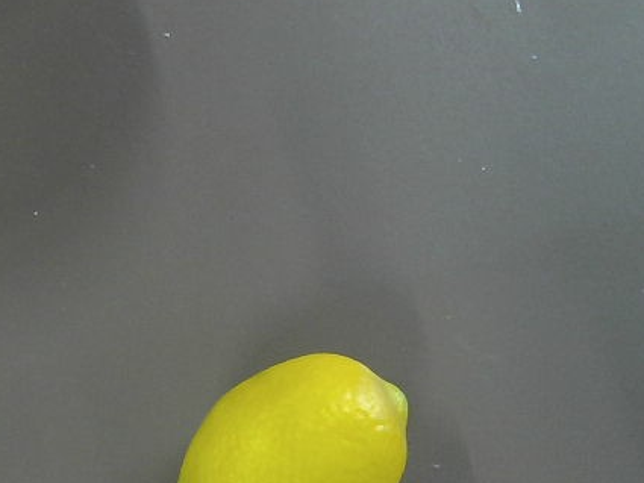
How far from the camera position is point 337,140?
0.324 metres

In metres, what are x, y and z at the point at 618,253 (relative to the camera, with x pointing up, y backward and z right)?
(-0.006, -0.333, 0.136)

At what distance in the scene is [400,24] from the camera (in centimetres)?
34.5

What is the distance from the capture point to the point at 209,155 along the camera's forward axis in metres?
0.312

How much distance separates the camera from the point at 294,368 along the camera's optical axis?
9.72 inches

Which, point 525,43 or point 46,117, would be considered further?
point 525,43

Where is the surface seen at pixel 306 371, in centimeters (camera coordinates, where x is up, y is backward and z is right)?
(-4.5, -24.4, -0.5)

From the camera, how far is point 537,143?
1.117 feet

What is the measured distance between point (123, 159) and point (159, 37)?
62 millimetres

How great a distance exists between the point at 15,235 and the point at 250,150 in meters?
0.107

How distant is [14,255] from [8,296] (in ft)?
0.057

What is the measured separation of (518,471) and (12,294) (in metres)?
0.224

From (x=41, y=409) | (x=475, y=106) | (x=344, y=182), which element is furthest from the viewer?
(x=475, y=106)

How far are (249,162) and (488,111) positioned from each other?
11.6cm

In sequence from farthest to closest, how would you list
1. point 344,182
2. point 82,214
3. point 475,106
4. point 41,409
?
point 475,106 → point 344,182 → point 82,214 → point 41,409

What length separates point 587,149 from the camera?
344 millimetres

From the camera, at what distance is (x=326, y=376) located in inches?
9.55

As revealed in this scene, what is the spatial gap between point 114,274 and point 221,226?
50 millimetres

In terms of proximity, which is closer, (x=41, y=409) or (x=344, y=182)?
(x=41, y=409)

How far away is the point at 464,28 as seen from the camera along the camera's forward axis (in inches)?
13.78

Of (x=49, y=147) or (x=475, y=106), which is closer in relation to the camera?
(x=49, y=147)

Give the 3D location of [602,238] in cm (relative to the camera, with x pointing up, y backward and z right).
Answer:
(0.1, -33.4, 12.8)

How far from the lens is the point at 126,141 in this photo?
12.08 inches
